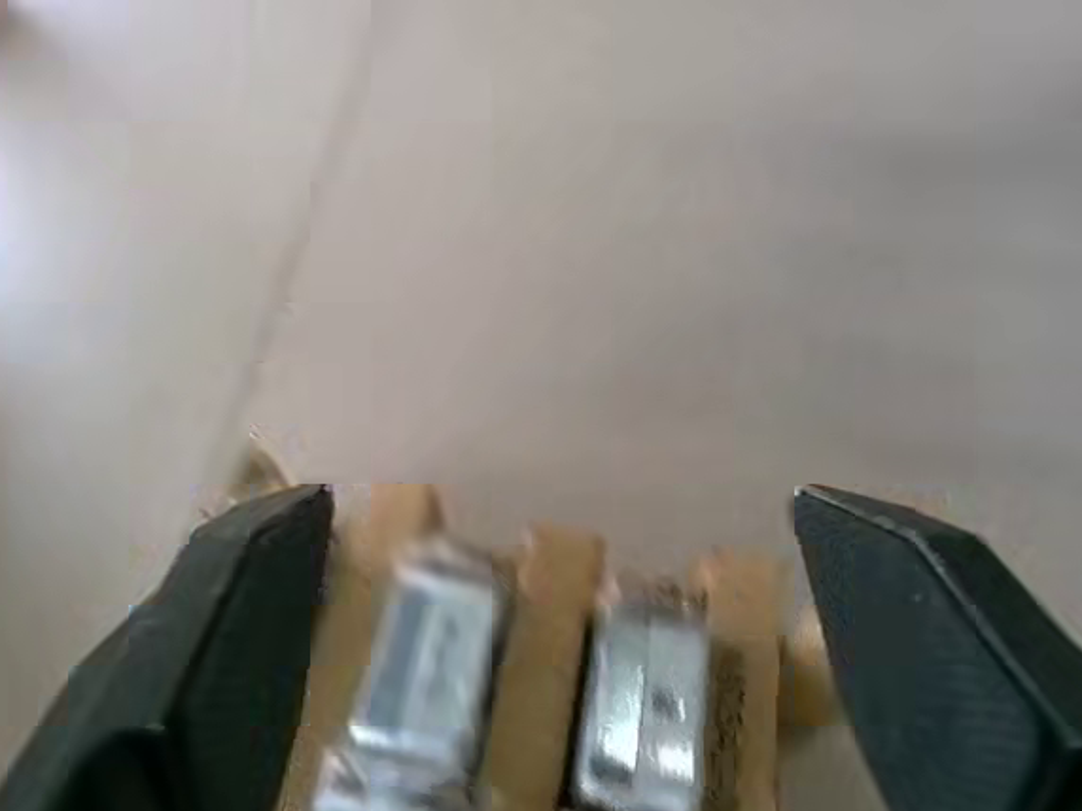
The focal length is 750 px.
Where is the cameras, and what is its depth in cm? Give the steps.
Location: (426, 643)
Edge pixels: (407, 769), (452, 547)
Apparent size = √((452 - 407)² + (769 - 547)²) = 227 px
True size ≈ 4.6 cm
Depth = focal length × true size / apparent size = 750 × 4.6 / 227 = 15.2 cm
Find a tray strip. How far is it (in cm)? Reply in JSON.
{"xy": [528, 757], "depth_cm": 15.3}
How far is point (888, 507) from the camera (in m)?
0.086
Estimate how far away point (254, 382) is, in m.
0.238
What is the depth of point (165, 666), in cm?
6.1
